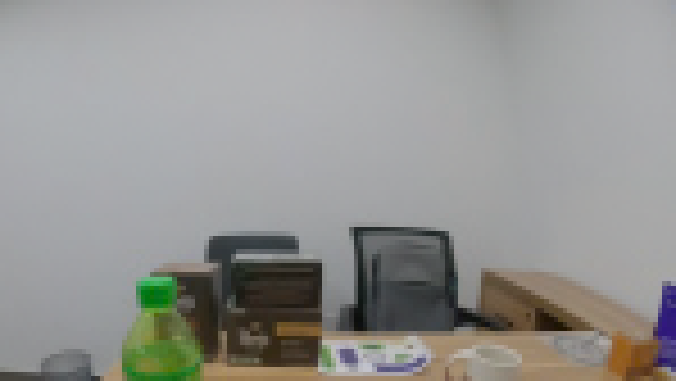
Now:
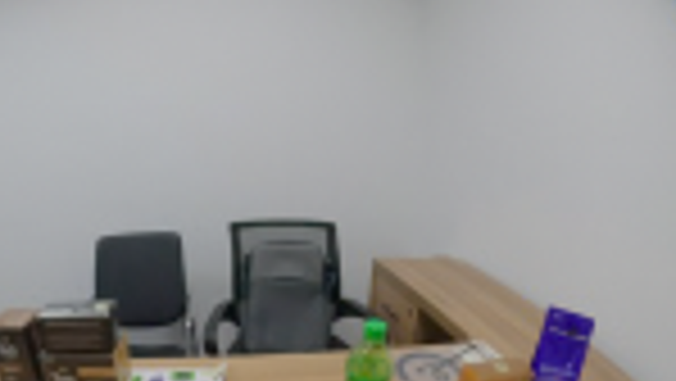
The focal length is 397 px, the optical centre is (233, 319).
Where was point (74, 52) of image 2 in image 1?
[181, 51]
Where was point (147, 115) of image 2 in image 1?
[258, 120]
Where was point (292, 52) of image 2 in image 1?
[395, 68]
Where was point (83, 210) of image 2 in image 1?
[188, 212]
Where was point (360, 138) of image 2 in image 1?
[460, 155]
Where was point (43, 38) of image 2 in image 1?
[146, 35]
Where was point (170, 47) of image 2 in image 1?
[279, 55]
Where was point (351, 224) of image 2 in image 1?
[453, 240]
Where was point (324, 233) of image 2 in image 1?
[439, 242]
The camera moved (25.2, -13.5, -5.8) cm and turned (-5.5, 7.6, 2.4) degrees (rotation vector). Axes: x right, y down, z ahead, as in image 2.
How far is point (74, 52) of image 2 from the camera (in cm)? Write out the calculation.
In image 1: (181, 51)
Lens distortion: too large to triangulate
Estimated depth ~ 143.9 cm
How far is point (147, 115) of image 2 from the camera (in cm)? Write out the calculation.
In image 1: (258, 120)
Lens distortion: too large to triangulate
Estimated depth ~ 160.9 cm
